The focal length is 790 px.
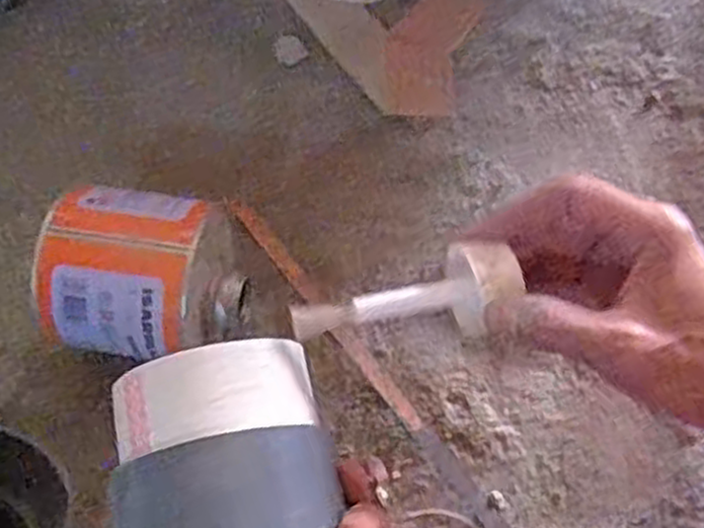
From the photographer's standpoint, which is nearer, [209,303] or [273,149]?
[209,303]

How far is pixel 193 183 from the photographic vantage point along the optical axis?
556mm

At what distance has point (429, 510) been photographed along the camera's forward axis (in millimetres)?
496

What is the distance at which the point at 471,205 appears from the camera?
1.854 feet

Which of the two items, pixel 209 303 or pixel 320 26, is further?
pixel 320 26

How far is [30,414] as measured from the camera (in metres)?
0.514

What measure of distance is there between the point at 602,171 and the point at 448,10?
6.84 inches

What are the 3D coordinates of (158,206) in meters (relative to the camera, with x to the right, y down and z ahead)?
(-0.111, -0.033, 0.451)

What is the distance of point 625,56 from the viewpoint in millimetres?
622

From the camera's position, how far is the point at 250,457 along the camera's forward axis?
328mm

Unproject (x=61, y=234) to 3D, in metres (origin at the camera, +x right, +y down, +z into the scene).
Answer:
(-0.160, -0.016, 0.432)

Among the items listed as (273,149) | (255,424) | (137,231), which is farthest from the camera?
(273,149)

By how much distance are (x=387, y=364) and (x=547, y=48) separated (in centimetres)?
28.4

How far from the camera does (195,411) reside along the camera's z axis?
325mm

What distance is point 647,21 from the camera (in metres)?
0.634

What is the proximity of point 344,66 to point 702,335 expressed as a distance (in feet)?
1.200

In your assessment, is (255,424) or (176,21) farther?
(176,21)

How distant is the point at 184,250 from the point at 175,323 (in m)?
0.041

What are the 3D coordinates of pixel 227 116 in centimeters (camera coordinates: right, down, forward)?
(-9.2, -10.8, 57.7)

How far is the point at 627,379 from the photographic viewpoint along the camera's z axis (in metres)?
0.323

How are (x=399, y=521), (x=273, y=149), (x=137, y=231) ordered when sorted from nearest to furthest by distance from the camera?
(x=137, y=231) < (x=399, y=521) < (x=273, y=149)

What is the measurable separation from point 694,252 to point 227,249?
0.928ft

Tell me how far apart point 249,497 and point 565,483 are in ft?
0.842
